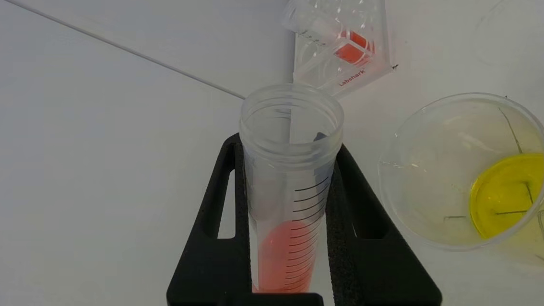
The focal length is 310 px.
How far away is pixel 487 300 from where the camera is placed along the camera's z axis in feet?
0.834

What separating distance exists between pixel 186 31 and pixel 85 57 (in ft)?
0.462

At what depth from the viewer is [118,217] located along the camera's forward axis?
1.044 ft

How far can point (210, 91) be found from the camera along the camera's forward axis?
0.431 m

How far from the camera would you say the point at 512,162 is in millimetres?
243

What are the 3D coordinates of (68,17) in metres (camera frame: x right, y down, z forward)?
(-0.235, -0.157, 0.344)

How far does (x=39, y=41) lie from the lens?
32.3 centimetres

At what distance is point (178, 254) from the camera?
0.342m

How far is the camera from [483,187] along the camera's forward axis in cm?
25.1

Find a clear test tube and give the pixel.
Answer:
(288, 186)

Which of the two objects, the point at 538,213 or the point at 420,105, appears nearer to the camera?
the point at 538,213

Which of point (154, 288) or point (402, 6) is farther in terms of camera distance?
point (402, 6)

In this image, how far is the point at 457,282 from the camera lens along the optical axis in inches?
10.76

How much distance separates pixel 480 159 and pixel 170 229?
31.3cm

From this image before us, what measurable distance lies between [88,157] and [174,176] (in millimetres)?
95

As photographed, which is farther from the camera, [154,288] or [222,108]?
[222,108]

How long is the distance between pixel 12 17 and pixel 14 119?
11.5 cm

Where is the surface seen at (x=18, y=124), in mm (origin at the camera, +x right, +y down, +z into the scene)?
(-252, -28, 293)
